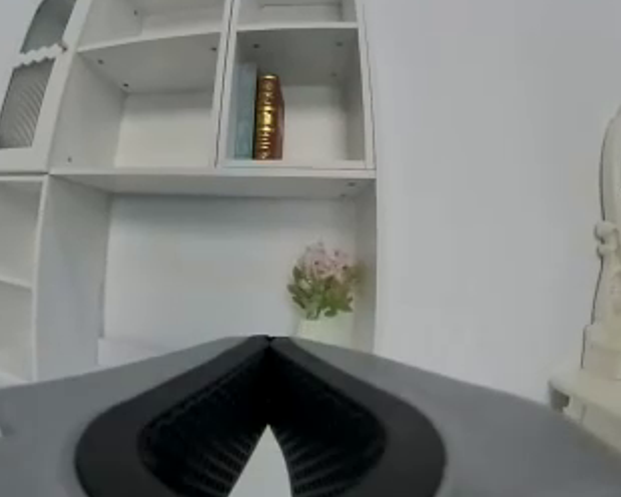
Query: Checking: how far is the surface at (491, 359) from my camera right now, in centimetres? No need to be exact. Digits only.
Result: 77
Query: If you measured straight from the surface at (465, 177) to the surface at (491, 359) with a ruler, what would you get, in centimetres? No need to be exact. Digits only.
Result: 50
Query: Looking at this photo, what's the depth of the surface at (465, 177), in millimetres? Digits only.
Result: 759
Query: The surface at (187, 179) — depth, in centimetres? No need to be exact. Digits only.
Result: 55
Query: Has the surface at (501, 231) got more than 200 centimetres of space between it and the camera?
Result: No.
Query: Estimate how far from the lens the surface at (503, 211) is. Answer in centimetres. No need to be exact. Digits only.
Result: 76
